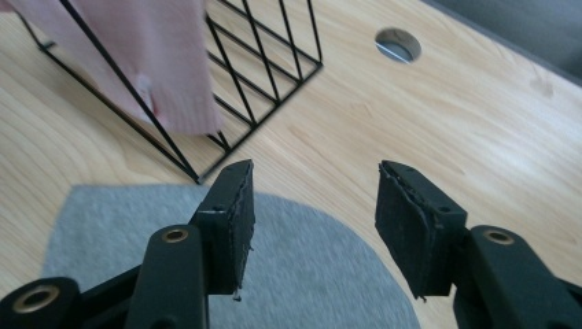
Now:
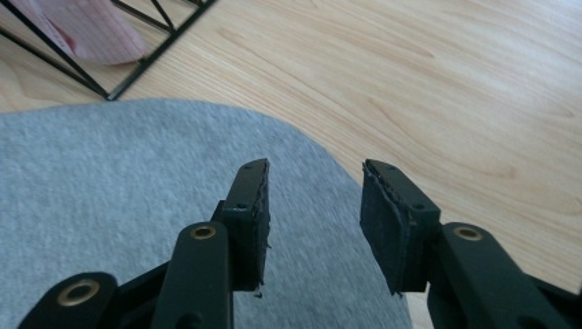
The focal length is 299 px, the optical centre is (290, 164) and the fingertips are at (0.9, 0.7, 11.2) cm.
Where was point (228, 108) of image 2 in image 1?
[298, 206]
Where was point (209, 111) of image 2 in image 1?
[283, 207]
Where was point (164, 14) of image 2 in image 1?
[248, 109]
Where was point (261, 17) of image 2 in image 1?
[325, 119]
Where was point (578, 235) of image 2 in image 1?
out of view
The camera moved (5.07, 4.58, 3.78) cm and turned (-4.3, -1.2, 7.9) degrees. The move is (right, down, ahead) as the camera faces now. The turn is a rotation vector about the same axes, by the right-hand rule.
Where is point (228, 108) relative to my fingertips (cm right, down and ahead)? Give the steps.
Same point in image 1: (298, 206)
Lens distortion: small
Without the rotation = (298, 206) rotated by (4.3, 1.2, -7.9) degrees = (308, 181)
Disparity in x = 308 − 228 = 80 px
Pixels from centre = 308 − 290 = 18 px
Depth = (focal length × move right − pixels from centre × move ahead) / disparity = (299 × 5.07 − 18 × 3.78) / 80 = (1515.93 − 68.04) / 80 = 1447.89 / 80 = 18.1 cm
Right of the camera = (x − centre x) × depth / focal length = (228 − 290) × 18.1 / 299 = -3.8 cm
Down from the camera = (y − centre y) × depth / focal length = (108 − 164) × 18.1 / 299 = -3.4 cm
Offset = (right, down, depth) − fingertips = (-3.8, -3.4, 18.1) − (0.9, 0.7, 11.2) = (-4.7, -4.1, 6.9) cm
Between the fingers? no
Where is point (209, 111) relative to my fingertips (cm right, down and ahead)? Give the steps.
Same point in image 1: (283, 207)
Lens distortion: small
Without the rotation = (283, 207) rotated by (4.3, 1.2, -7.9) degrees = (294, 184)
Disparity in x = 294 − 209 = 85 px
Pixels from centre = 294 − 290 = 4 px
Depth = (focal length × move right − pixels from centre × move ahead) / disparity = (299 × 5.07 − 4 × 3.78) / 85 = (1515.93 − 15.12) / 85 = 1500.81 / 85 = 17.7 cm
Right of the camera = (x − centre x) × depth / focal length = (209 − 290) × 17.7 / 299 = -4.8 cm
Down from the camera = (y − centre y) × depth / focal length = (111 − 164) × 17.7 / 299 = -3.1 cm
Offset = (right, down, depth) − fingertips = (-4.8, -3.1, 17.7) − (0.9, 0.7, 11.2) = (-5.7, -3.8, 6.5) cm
Between the fingers? no
